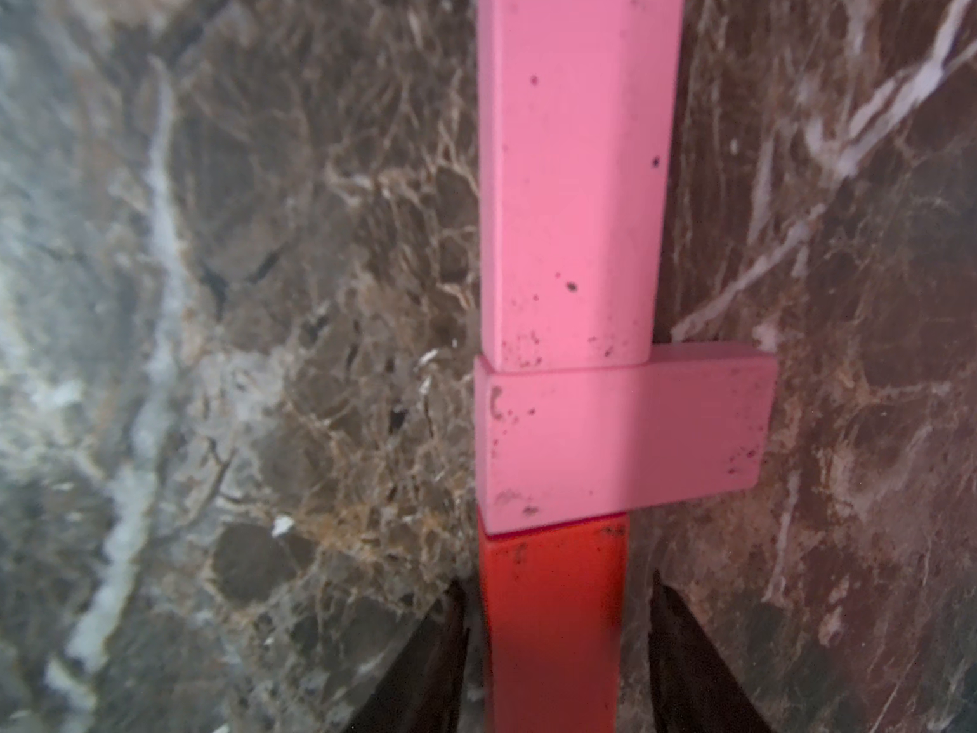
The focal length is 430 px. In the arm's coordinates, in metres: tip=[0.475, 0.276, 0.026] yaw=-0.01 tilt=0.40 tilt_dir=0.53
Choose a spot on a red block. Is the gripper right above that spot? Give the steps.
Red block: at (552, 617)
Spot straight below the gripper: (556, 606)
Error right in the picture ≈ -0.003 m
Error up in the picture ≈ 0.003 m
Picture right, in the arm's axes = (cos(yaw), sin(yaw)) = (cos(-0.01), sin(-0.01)) = (1.000, -0.010)
Picture up, in the arm's axes = (-sin(yaw), cos(yaw)) = (0.010, 1.000)
Move = error right × picture right + error up × picture up = -0.003 × (1.000, -0.010) + 0.003 × (0.010, 1.000) = (-0.003, 0.003) m
Goal = tip + move = (0.475, 0.276) + (-0.003, 0.003) = (0.472, 0.279) m
Distance to move = √((-0.003)² + 0.003²) = 0.004 m
Lined up (within 0.02 m)? 0.004 < 0.02, so yes
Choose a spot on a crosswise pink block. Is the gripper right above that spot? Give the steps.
Crosswise pink block: at (622, 433)
Spot straight below the gripper: (556, 606)
Error right in the picture ≈ 0.011 m
Error up in the picture ≈ 0.040 m
Picture right, in the arm's axes = (cos(yaw), sin(yaw)) = (cos(-0.01), sin(-0.01)) = (1.000, -0.010)
Picture up, in the arm's axes = (-sin(yaw), cos(yaw)) = (0.010, 1.000)
Move = error right × picture right + error up × picture up = 0.011 × (1.000, -0.010) + 0.040 × (0.010, 1.000) = (0.011, 0.040) m
Goal = tip + move = (0.475, 0.276) + (0.011, 0.040) = (0.486, 0.316) m
Distance to move = √(0.011² + 0.040²) = 0.041 m
Lined up (within 0.02 m)? 0.041 ≥ 0.02, so no
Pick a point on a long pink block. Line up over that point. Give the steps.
Long pink block: at (575, 169)
Spot straight below the gripper: (556, 606)
Error right in the picture ≈ -0.001 m
Error up in the picture ≈ 0.083 m
Picture right, in the arm's axes = (cos(yaw), sin(yaw)) = (cos(-0.01), sin(-0.01)) = (1.000, -0.010)
Picture up, in the arm's axes = (-sin(yaw), cos(yaw)) = (0.010, 1.000)
Move = error right × picture right + error up × picture up = -0.001 × (1.000, -0.010) + 0.083 × (0.010, 1.000) = (0.000, 0.083) m
Goal = tip + move = (0.475, 0.276) + (0.000, 0.083) = (0.475, 0.359) m
Distance to move = √(0.000² + 0.083²) = 0.083 m
Lined up already (within 0.02 m)? 0.083 ≥ 0.02, so no
